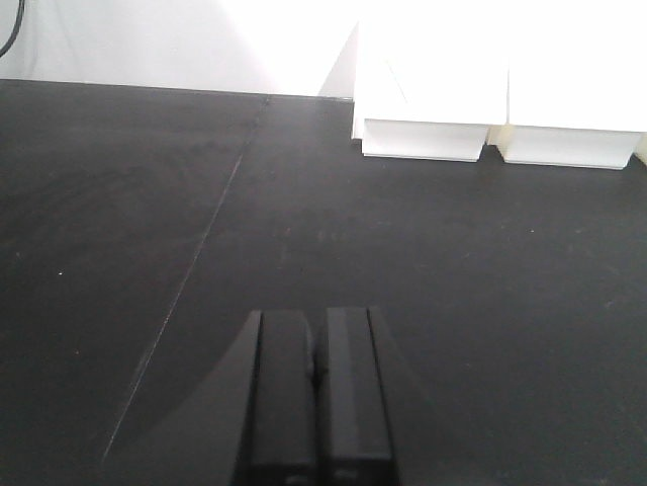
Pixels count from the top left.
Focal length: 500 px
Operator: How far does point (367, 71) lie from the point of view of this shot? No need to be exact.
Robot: roughly 0.55 meters
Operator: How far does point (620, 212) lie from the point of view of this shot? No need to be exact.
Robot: roughly 0.48 meters
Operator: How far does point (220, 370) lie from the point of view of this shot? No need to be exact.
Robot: roughly 0.09 meters
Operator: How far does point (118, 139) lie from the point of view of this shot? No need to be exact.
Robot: roughly 0.58 meters
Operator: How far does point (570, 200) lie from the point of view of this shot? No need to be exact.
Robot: roughly 0.49 meters
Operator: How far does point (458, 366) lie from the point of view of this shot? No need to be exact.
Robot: roughly 0.31 meters
